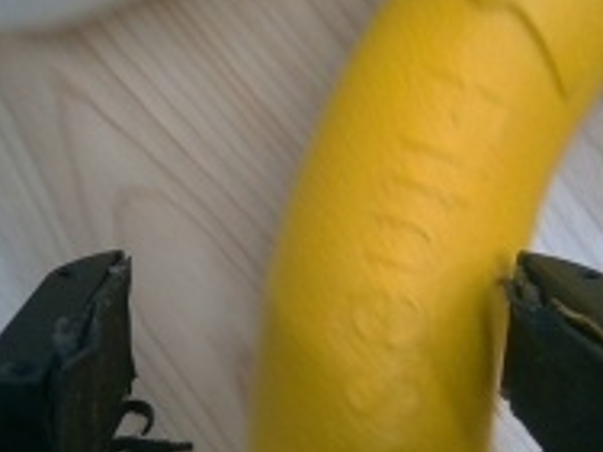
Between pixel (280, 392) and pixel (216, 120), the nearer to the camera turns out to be pixel (280, 392).
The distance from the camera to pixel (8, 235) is 15.4 centimeters.
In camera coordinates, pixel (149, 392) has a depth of 14.7 centimeters.
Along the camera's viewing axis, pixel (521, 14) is 11.2 centimeters out.
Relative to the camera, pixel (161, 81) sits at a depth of 15.9 centimeters.
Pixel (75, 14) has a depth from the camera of 15.6 centimeters.
